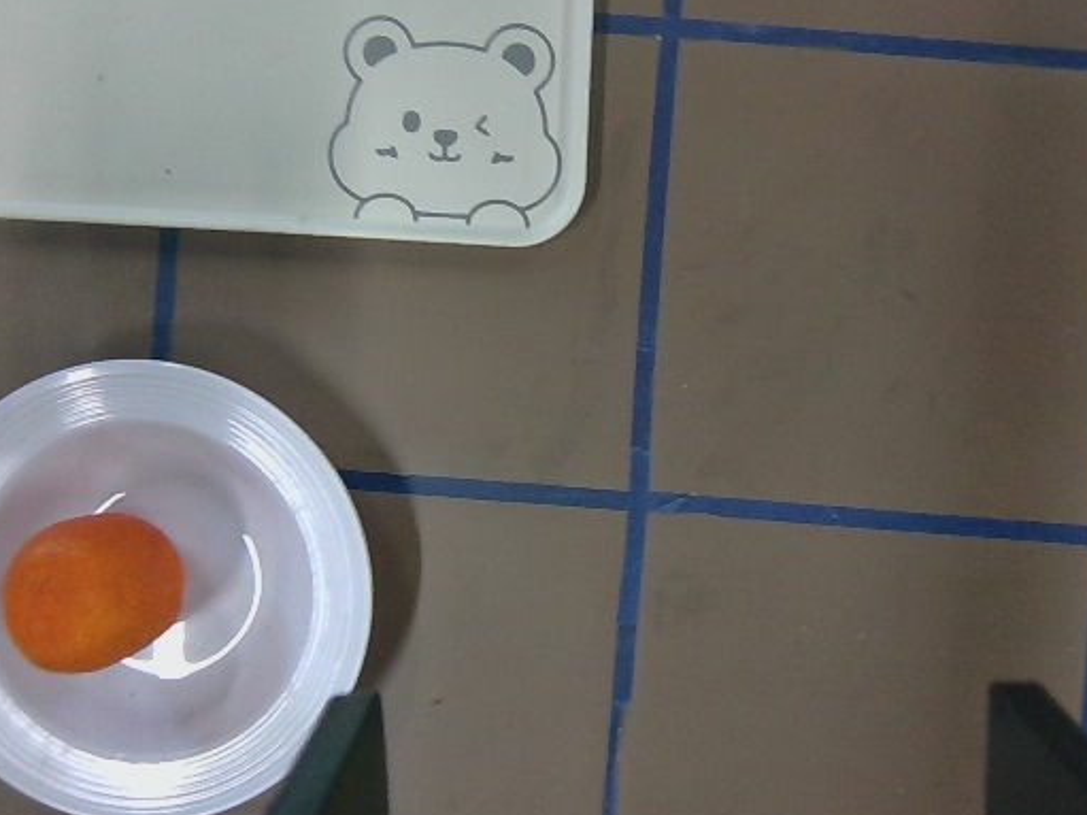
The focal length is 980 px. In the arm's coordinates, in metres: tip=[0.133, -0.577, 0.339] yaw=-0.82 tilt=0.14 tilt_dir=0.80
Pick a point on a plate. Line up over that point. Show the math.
Plate: pixel (173, 735)
Spot straight below the gripper: (639, 500)
Gap right in the image ≈ -0.233 m
Gap up in the image ≈ -0.112 m
Image right, in the arm's axes = (cos(yaw), sin(yaw)) = (cos(-0.82), sin(-0.82)) = (0.682, -0.731)
Image up, in the arm's axes = (-sin(yaw), cos(yaw)) = (0.731, 0.682)
Move = gap right * image right + gap up * image up = -0.233 * (0.682, -0.731) + (-0.112) * (0.731, 0.682) = (-0.241, 0.094) m
Goal = tip + move = (0.133, -0.577) + (-0.241, 0.094) = (-0.108, -0.483) m
Length of the move = sqrt((-0.241)^2 + 0.094^2) = 0.259 m
Lined up to begin with (within 0.02 m)? 0.259 >= 0.02, so no
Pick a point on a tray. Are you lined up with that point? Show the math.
Tray: pixel (330, 39)
Spot straight below the gripper: (639, 500)
Gap right in the image ≈ -0.152 m
Gap up in the image ≈ 0.235 m
Image right, in the arm's axes = (cos(yaw), sin(yaw)) = (cos(-0.82), sin(-0.82)) = (0.682, -0.731)
Image up, in the arm's axes = (-sin(yaw), cos(yaw)) = (0.731, 0.682)
Move = gap right * image right + gap up * image up = -0.152 * (0.682, -0.731) + 0.235 * (0.731, 0.682) = (0.068, 0.271) m
Goal = tip + move = (0.133, -0.577) + (0.068, 0.271) = (0.201, -0.306) m
Length of the move = sqrt(0.068^2 + 0.271^2) = 0.279 m
Lined up (within 0.02 m)? 0.279 >= 0.02, so no
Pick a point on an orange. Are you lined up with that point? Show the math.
Orange: pixel (94, 588)
Spot straight below the gripper: (639, 500)
Gap right in the image ≈ -0.241 m
Gap up in the image ≈ -0.028 m
Image right, in the arm's axes = (cos(yaw), sin(yaw)) = (cos(-0.82), sin(-0.82)) = (0.682, -0.731)
Image up, in the arm's axes = (-sin(yaw), cos(yaw)) = (0.731, 0.682)
Move = gap right * image right + gap up * image up = -0.241 * (0.682, -0.731) + (-0.028) * (0.731, 0.682) = (-0.185, 0.157) m
Goal = tip + move = (0.133, -0.577) + (-0.185, 0.157) = (-0.052, -0.420) m
Length of the move = sqrt((-0.185)^2 + 0.157^2) = 0.243 m
Lined up (within 0.02 m)? 0.243 >= 0.02, so no
